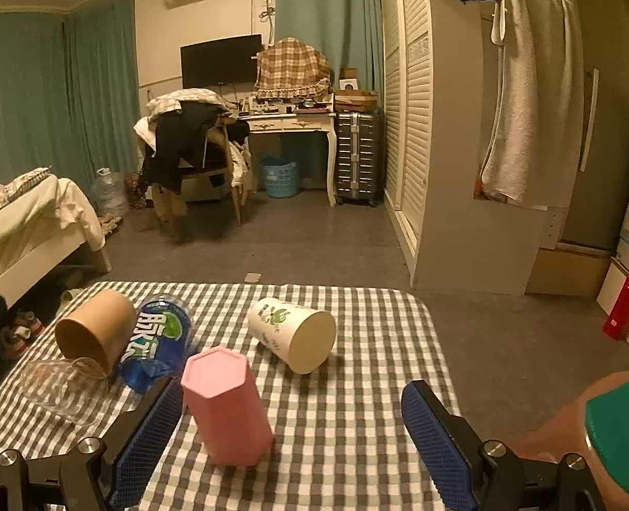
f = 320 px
Q: What depth would a depth sensor at the camera report for the checked table at (345, 465)? In cm, please.
A: 23.1 cm
Q: Depth to the blue bottle at (156, 343), please. In cm, please.
A: 27.8 cm
Q: Which of the pink cup at (225, 408) and pixel (234, 272) is at the greater distance from the camera?
A: pixel (234, 272)
Q: Please estimate how far the checked table at (345, 465) lies from the pink cup at (225, 408). In cm, please.
A: 12.1 cm
Q: Can you measure pixel (402, 302) to the blue bottle at (156, 343)? In cm, please.
A: 33.3 cm
Q: What's the length of the vector from pixel (185, 375) to pixel (234, 272)? In cm, please.
A: 140.3 cm
Q: depth of pixel (402, 302)
In cm, please.
A: 45.0 cm
